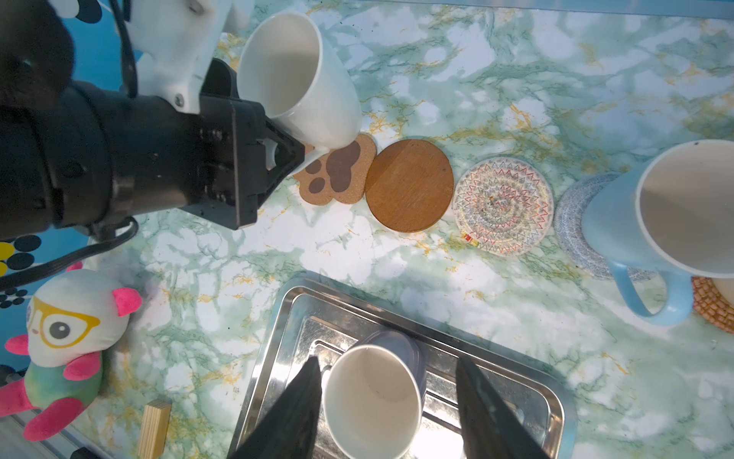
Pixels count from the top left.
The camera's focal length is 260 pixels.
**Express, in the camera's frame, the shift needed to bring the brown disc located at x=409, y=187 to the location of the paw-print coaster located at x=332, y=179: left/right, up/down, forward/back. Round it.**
10cm to the left, 1cm up, 3cm forward

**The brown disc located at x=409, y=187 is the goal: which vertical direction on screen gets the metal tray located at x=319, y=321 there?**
Up

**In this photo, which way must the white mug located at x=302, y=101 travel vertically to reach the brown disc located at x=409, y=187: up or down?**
Down

